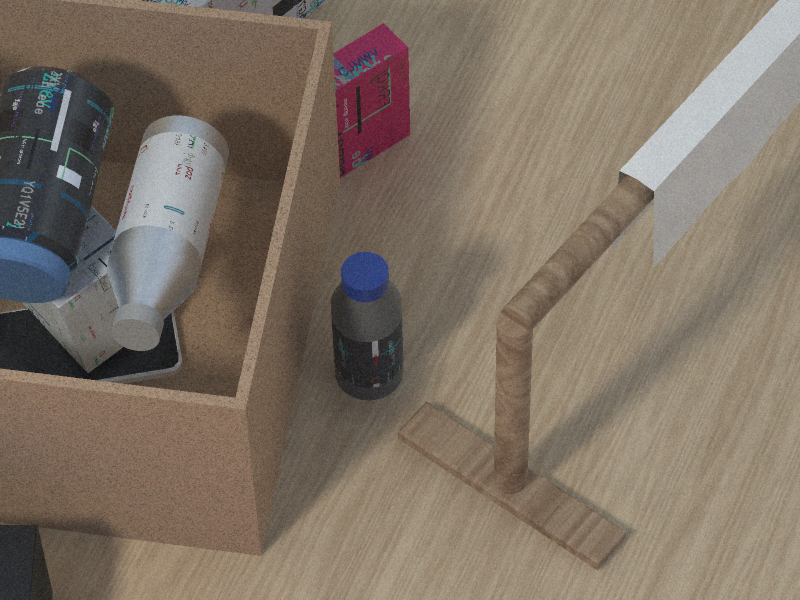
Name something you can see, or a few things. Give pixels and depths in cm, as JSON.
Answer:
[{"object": "bottle", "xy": [164, 225], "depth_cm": 184.7}]

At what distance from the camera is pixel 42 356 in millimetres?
1957

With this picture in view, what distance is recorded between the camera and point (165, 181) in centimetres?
187.1

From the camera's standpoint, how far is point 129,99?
199.9cm

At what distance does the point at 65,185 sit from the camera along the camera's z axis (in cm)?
185.5

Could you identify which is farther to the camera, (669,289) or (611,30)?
(611,30)

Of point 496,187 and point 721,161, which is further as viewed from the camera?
point 496,187

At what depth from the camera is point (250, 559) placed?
1.879 meters

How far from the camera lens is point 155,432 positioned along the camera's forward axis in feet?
5.835

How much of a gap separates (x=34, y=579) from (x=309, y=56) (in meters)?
0.392

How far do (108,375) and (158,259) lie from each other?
0.469 feet

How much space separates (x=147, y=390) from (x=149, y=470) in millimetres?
83

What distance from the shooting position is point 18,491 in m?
1.862

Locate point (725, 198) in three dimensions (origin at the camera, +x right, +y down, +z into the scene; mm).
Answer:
(223, -69, 2037)

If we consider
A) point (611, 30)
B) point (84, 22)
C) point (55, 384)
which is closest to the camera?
point (55, 384)

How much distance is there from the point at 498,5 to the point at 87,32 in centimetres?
33.8

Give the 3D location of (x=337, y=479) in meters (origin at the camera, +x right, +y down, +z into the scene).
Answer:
(-0.040, 0.115, 1.912)

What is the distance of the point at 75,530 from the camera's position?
6.205 feet
